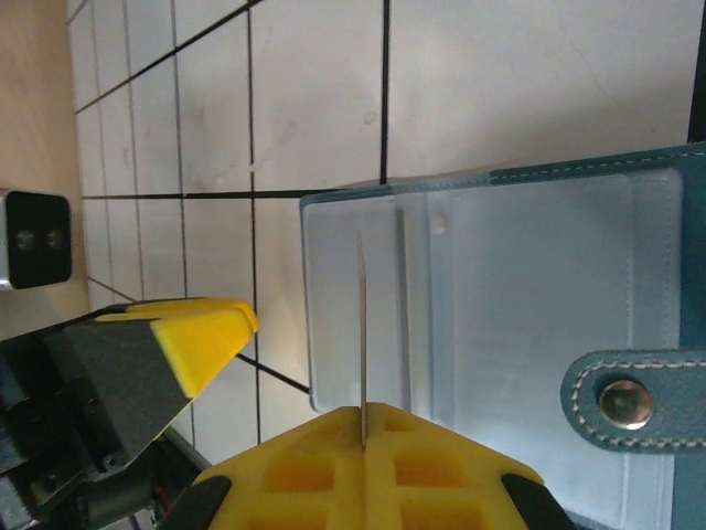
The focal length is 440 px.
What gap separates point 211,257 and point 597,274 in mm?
239

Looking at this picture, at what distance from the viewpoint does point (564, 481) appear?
0.125 metres

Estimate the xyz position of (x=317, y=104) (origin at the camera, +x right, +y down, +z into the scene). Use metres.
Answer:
(-0.016, -0.075, 0.197)

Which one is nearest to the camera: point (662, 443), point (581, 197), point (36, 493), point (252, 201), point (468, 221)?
point (662, 443)

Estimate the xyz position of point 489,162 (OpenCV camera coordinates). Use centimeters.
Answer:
(4.4, -3.4, 14.0)

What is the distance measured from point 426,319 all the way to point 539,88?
80 millimetres

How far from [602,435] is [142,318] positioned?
16.1 cm

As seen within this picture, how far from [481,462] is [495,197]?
0.086 meters

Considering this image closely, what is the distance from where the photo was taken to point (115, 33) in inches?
15.35

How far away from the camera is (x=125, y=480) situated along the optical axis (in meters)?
0.361

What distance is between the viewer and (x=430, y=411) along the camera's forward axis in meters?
0.155

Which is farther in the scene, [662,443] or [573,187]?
[573,187]

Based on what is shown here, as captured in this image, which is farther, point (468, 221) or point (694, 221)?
point (468, 221)

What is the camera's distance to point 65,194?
1.890ft

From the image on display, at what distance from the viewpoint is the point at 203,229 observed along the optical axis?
29.6 centimetres

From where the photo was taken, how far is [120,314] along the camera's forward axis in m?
0.193

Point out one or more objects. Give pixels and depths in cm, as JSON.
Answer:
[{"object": "card holder", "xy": [531, 309], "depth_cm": 12.5}]

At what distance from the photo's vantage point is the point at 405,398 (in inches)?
6.40
